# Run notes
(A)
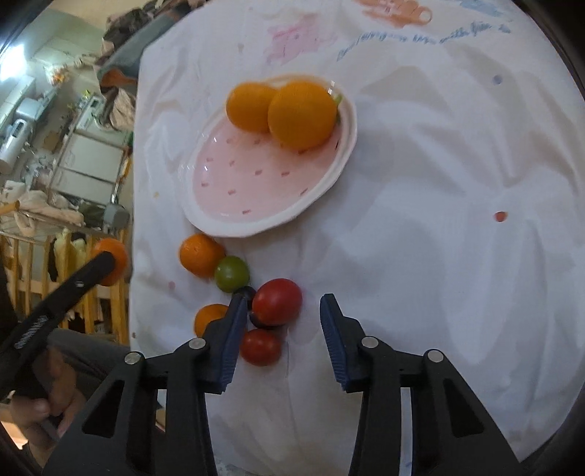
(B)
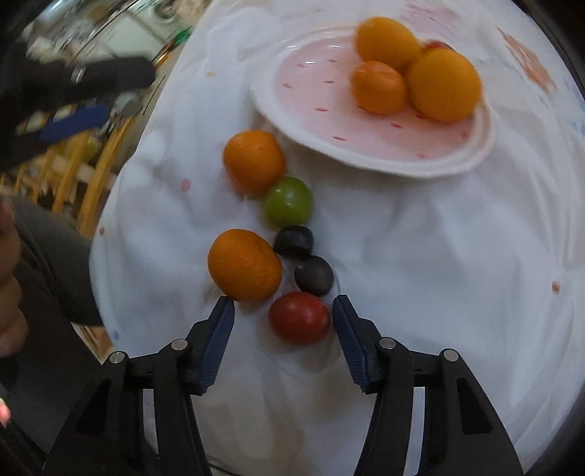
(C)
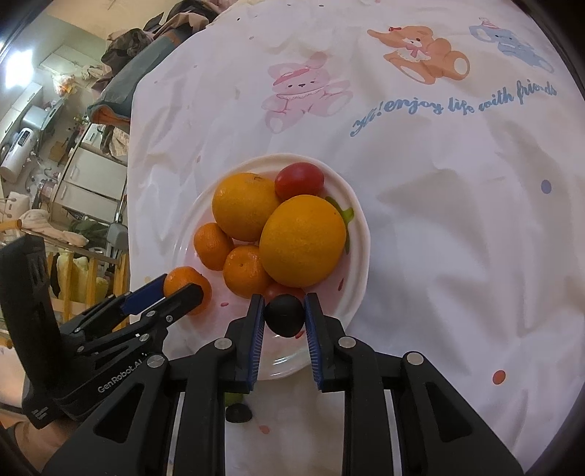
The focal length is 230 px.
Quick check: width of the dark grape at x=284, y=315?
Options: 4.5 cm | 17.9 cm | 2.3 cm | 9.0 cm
2.3 cm
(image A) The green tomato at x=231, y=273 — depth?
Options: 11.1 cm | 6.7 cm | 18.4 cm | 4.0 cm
18.4 cm
